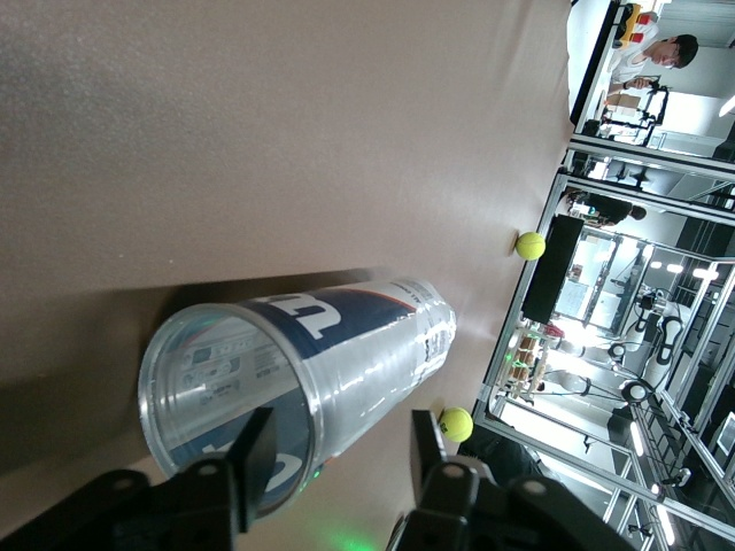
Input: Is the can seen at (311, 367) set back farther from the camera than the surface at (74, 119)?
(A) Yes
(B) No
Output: (A) Yes
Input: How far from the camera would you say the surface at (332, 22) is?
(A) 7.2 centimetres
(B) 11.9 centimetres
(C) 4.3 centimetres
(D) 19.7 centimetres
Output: (D) 19.7 centimetres
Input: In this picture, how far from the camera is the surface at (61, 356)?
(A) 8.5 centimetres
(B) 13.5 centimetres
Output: (B) 13.5 centimetres
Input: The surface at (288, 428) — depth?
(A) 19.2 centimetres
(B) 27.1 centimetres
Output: (A) 19.2 centimetres
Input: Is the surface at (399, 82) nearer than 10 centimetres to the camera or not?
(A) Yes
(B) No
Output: (B) No
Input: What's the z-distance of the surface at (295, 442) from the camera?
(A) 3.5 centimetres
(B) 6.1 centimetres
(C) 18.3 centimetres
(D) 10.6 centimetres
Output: (C) 18.3 centimetres
